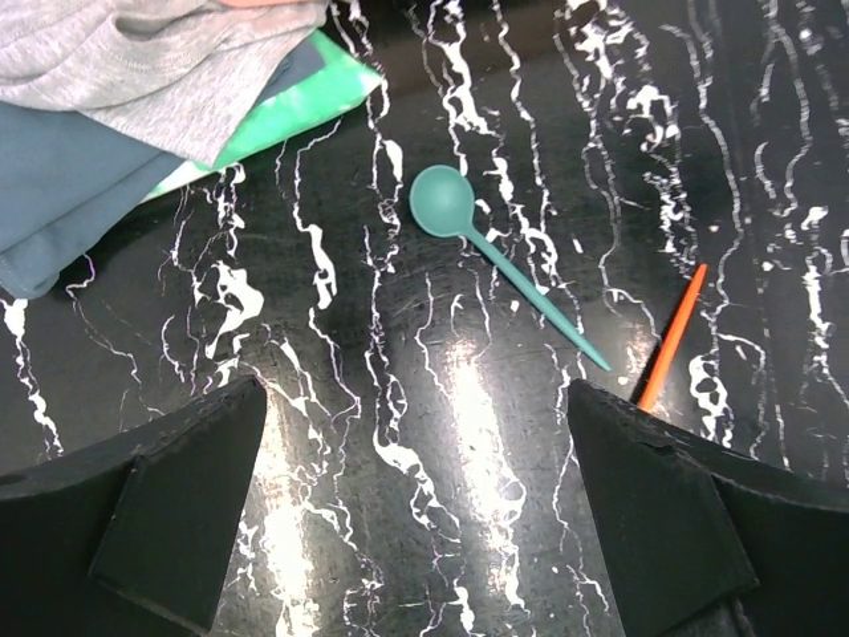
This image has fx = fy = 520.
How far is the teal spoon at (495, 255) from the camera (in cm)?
34.0
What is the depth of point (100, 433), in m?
0.30
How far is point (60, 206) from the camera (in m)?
0.27
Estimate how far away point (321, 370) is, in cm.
32.0
